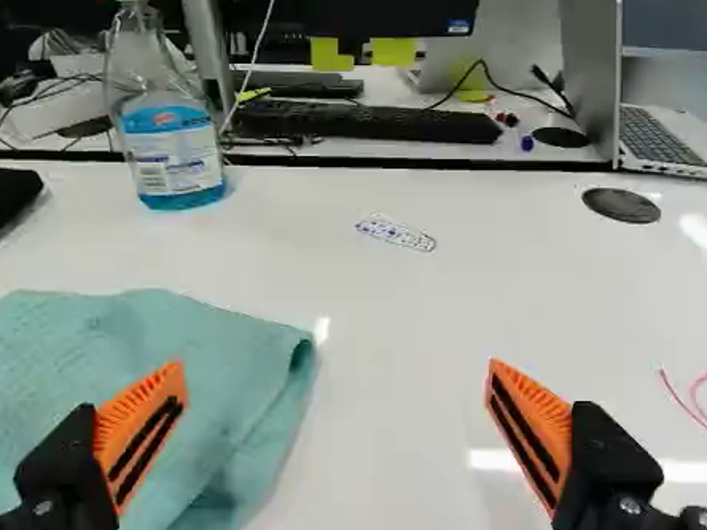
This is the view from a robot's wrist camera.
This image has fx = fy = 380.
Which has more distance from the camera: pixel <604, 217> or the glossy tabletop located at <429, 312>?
Pixel <604, 217> sits farther back.
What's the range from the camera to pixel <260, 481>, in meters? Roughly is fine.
0.21 m.
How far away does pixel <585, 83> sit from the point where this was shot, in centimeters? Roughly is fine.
Roughly 66 cm from the viewpoint.
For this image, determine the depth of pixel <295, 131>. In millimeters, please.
About 640 mm.
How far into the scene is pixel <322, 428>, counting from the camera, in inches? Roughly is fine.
The depth is 9 in.
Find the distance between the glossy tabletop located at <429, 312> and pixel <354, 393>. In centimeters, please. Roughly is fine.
approx 11 cm
